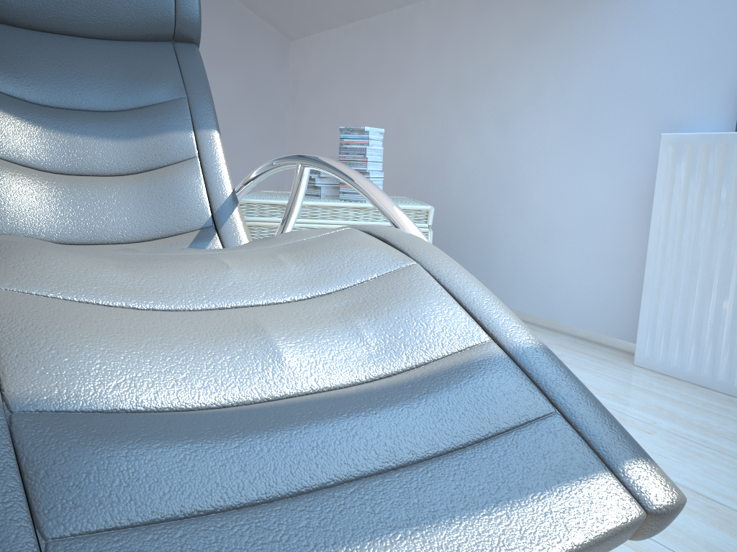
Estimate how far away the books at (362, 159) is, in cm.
258.1
